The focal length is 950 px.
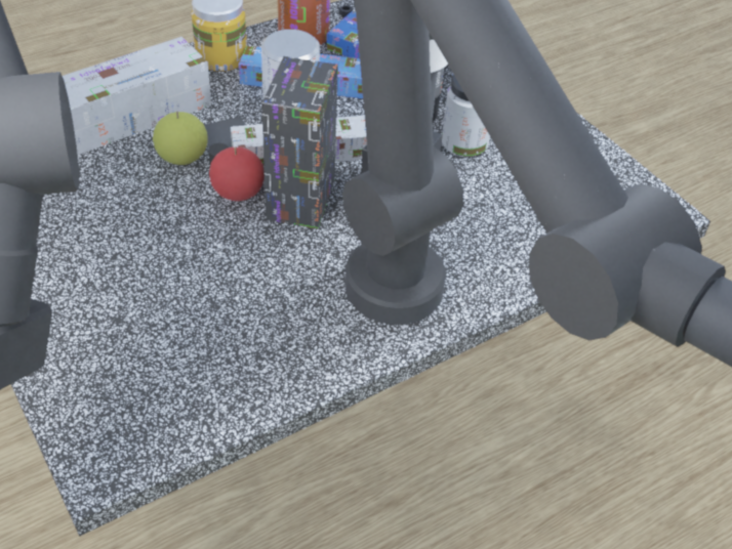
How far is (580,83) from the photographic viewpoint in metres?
2.561

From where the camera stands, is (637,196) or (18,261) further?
(637,196)

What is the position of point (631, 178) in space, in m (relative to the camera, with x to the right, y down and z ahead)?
(0.341, -0.123, 1.223)

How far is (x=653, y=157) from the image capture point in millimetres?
2357

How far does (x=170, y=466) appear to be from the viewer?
899 mm

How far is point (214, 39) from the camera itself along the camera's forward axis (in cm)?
129.8

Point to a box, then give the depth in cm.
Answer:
(299, 140), 103.9 cm

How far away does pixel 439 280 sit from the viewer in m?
1.035

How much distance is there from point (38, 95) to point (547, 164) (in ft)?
1.160

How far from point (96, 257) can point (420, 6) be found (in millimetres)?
525

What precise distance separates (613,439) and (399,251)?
958mm

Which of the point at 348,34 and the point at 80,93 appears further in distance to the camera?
the point at 348,34

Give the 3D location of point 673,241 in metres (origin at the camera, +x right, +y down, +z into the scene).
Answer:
(0.217, -0.024, 0.671)

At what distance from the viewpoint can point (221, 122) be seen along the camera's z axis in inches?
49.64

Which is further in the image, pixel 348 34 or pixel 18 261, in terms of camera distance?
pixel 348 34

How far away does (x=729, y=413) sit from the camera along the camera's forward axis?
182.7cm

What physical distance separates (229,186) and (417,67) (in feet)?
1.139

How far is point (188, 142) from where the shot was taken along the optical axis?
115.9cm
